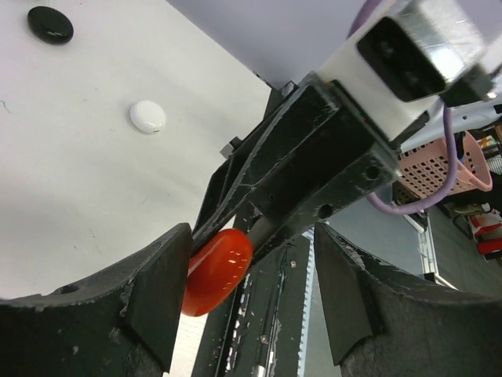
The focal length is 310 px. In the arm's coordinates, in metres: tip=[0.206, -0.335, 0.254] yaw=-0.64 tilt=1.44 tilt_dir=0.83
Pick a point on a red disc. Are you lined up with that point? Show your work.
Red disc: pixel (220, 265)
Spot straight below the gripper: (238, 234)
Offset right in the picture ≈ -0.007 m
Offset up in the picture ≈ -0.016 m
Picture right, in the arm's axes = (cos(yaw), sin(yaw)) = (cos(-0.64), sin(-0.64)) = (0.802, -0.597)
Picture up, in the arm's axes = (-sin(yaw), cos(yaw)) = (0.597, 0.802)
Move = offset right * picture right + offset up * picture up = -0.007 * (0.802, -0.597) + (-0.016) * (0.597, 0.802) = (-0.015, -0.009) m
Goal = tip + move = (0.206, -0.335) + (-0.015, -0.009) = (0.191, -0.344) m
Distance to move = sqrt((-0.015)^2 + (-0.009)^2) = 0.017 m
Lined up (within 0.02 m)? 0.017 < 0.02, so yes
